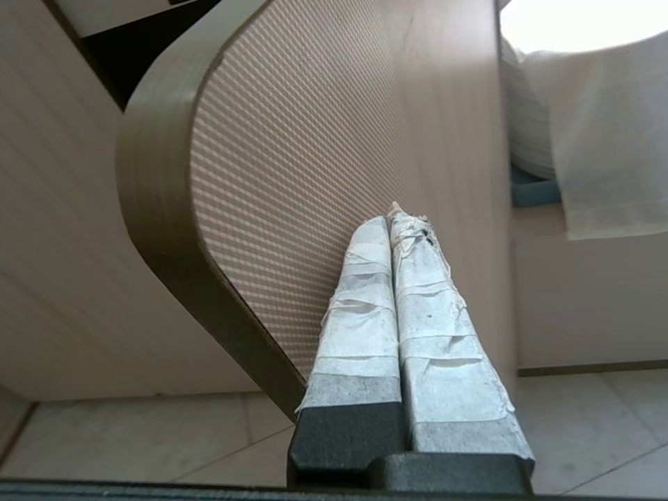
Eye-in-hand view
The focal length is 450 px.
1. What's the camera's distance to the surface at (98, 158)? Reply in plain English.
The z-distance from the camera to the surface at (98, 158) is 56.0 centimeters.
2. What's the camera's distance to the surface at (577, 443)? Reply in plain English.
The z-distance from the camera to the surface at (577, 443) is 77.7 centimeters.
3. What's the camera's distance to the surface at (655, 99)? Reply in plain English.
The z-distance from the camera to the surface at (655, 99) is 50.3 centimeters.
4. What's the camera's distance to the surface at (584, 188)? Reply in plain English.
The z-distance from the camera to the surface at (584, 188) is 58.6 centimeters.
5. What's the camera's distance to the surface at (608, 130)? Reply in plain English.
The z-distance from the camera to the surface at (608, 130) is 53.3 centimeters.
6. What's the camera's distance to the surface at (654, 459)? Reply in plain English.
The z-distance from the camera to the surface at (654, 459) is 72.2 centimeters.
